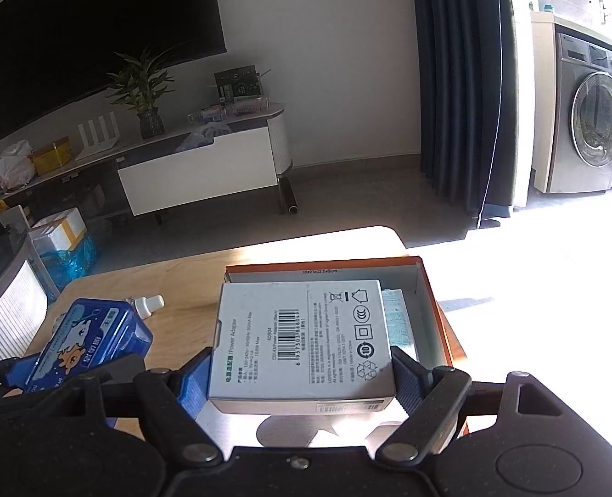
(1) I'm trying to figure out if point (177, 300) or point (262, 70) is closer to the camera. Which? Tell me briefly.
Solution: Depth-wise, of point (177, 300) and point (262, 70), the nearer is point (177, 300).
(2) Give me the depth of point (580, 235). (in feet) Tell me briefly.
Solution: From the viewpoint of this photo, point (580, 235) is 3.6 ft away.
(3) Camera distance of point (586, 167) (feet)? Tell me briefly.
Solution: Relative to the camera, point (586, 167) sits at a depth of 4.1 ft.
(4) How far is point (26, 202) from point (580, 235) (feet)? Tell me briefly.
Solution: Point (26, 202) and point (580, 235) are 8.0 ft apart.
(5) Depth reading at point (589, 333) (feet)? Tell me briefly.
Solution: The distance from the camera to point (589, 333) is 2.3 ft.
